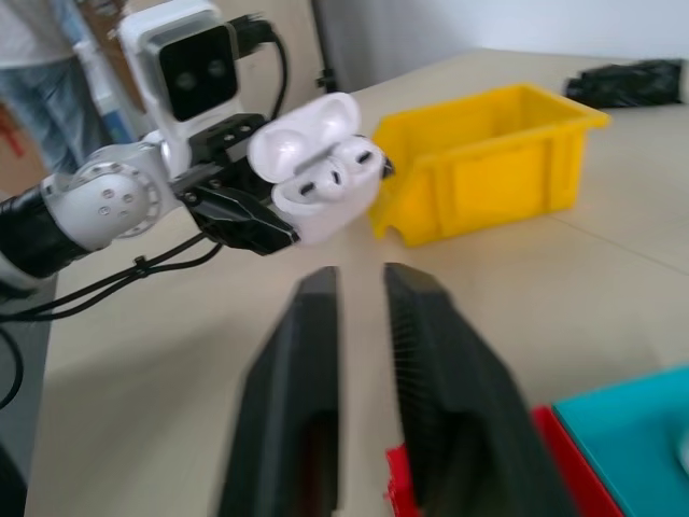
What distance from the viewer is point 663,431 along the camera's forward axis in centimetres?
20.2

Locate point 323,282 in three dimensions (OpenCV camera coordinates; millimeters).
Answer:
(-3, 5, 85)

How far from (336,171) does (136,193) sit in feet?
0.549

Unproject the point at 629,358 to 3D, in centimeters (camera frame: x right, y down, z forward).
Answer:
(16.3, 5.6, 23.7)

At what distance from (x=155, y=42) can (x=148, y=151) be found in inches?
3.80

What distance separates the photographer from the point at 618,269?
294 millimetres

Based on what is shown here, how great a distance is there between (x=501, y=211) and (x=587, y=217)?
0.073 m

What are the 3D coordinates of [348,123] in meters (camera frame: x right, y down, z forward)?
(0.003, -0.055, 0.173)

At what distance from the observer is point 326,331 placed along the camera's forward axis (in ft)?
0.228

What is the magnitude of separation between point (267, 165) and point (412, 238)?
8.28 inches

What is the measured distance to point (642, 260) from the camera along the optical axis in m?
0.298

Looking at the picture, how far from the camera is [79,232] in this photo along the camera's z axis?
270mm

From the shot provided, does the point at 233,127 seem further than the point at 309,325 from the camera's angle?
Yes

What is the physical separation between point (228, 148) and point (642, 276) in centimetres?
28.1

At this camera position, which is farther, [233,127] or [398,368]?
[233,127]

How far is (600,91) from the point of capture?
515 mm

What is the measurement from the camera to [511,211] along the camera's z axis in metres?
0.352

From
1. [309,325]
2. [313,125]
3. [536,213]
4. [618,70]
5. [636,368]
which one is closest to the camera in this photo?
[309,325]

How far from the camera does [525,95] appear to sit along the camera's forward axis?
0.412 meters

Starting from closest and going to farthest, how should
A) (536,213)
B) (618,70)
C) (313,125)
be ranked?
(313,125), (536,213), (618,70)

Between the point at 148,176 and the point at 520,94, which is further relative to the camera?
the point at 520,94

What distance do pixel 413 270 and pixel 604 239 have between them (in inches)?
11.66

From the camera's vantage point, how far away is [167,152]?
0.232 m
